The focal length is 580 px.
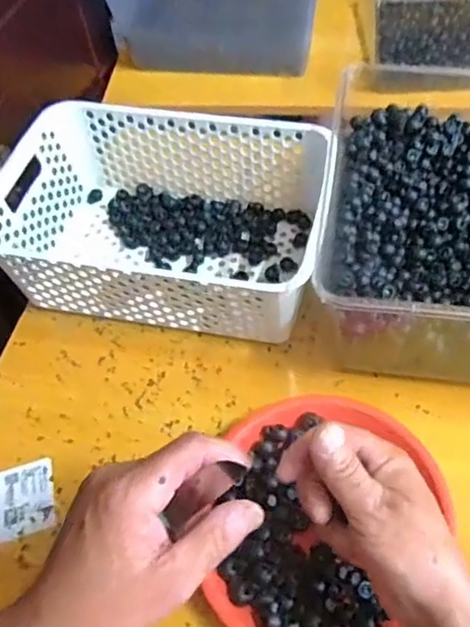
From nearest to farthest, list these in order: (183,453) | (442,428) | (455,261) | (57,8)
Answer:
(183,453) < (442,428) < (455,261) < (57,8)

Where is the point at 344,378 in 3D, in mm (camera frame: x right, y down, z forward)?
(102, 60, 538)

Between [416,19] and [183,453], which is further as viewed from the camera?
[416,19]

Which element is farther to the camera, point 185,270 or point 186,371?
point 185,270

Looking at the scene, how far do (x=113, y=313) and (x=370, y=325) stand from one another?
0.824 ft

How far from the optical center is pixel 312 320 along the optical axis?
0.57m

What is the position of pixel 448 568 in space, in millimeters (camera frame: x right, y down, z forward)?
(116, 137, 314)

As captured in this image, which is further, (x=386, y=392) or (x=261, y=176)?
(x=261, y=176)

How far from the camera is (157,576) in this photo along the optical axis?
30.8 cm

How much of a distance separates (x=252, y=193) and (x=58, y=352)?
0.26 m

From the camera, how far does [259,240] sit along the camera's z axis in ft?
2.05

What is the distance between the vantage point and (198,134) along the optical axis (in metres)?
0.61

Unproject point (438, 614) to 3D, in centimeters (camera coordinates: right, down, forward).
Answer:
(10.7, 15.8, 30.9)

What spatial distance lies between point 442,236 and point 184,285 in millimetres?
259

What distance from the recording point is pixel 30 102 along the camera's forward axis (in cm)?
67.9

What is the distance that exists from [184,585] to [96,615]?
0.147ft

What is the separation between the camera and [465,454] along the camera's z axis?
1.614ft

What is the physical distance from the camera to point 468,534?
458 mm

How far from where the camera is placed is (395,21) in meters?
0.83

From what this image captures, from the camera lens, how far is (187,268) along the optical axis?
616 millimetres

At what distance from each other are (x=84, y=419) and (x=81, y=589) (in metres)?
0.24

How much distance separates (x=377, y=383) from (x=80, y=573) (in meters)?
0.31

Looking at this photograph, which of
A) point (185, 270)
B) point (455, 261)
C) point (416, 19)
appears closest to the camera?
point (455, 261)
